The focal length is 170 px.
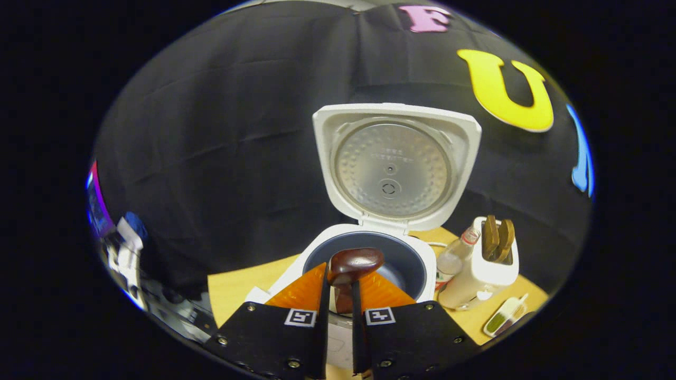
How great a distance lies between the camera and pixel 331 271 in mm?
100

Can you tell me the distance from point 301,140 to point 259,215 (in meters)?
0.551

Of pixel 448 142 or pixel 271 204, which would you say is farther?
pixel 271 204

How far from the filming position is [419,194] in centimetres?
24.7

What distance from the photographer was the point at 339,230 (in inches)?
13.10

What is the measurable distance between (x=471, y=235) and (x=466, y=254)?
0.041 meters

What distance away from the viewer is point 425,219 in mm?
260

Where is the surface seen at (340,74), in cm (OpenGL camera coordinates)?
(0.3, 68.6, -65.6)

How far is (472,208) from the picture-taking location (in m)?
0.429

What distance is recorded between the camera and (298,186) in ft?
3.092

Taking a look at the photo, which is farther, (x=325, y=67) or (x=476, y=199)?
(x=325, y=67)

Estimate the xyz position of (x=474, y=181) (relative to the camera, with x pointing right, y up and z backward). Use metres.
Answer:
(0.419, 0.042, -0.402)

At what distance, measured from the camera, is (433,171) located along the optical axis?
213 millimetres

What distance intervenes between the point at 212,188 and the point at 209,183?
3.3 cm

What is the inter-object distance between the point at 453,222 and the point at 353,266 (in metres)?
0.608

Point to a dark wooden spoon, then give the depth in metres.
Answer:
[355,261], 0.099 metres

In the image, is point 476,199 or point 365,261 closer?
point 365,261

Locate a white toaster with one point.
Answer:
[488,269]

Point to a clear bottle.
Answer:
(451, 258)

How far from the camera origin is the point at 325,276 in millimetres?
117
